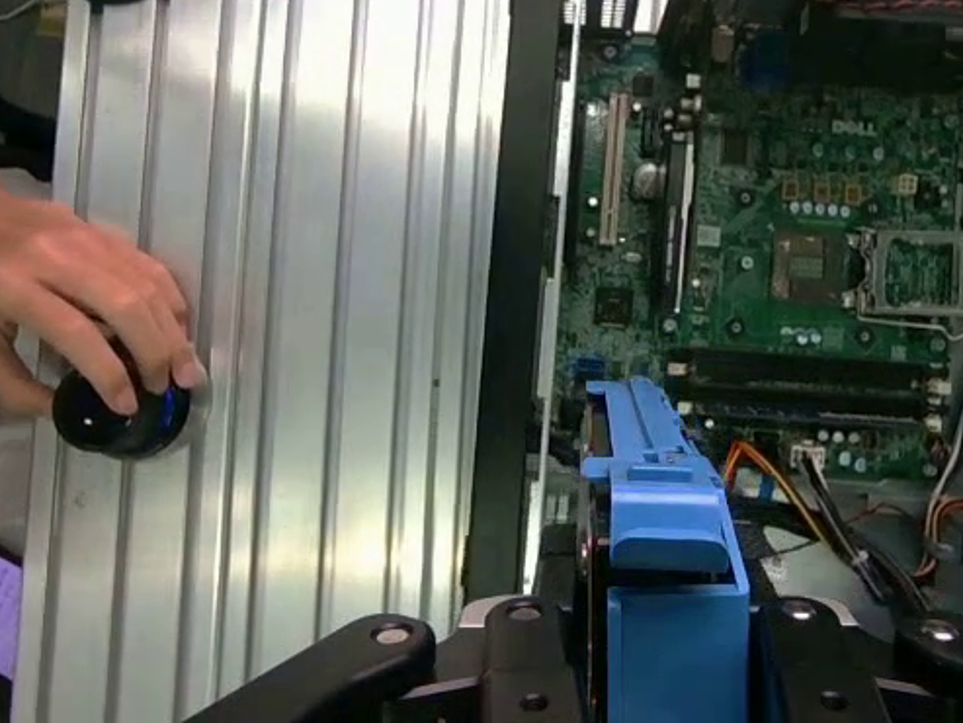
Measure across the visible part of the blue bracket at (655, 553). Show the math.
Actual size ≈ 2.1 cm
Endpoints: (609, 558), (737, 545)
Size in pixels = √((737 - 609)² + (558 - 545)²) = 129 px
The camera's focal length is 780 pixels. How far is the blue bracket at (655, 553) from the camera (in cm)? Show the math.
Depth = focal length · actual size / size in pixels = 780 · 2.1 / 129 = 12.7 cm
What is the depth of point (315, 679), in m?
0.096
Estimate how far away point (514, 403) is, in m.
0.286
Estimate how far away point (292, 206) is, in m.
0.464
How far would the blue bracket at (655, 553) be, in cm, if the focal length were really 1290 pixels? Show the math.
Depth = focal length · actual size / size in pixels = 1290 · 2.1 / 129 = 21.0 cm
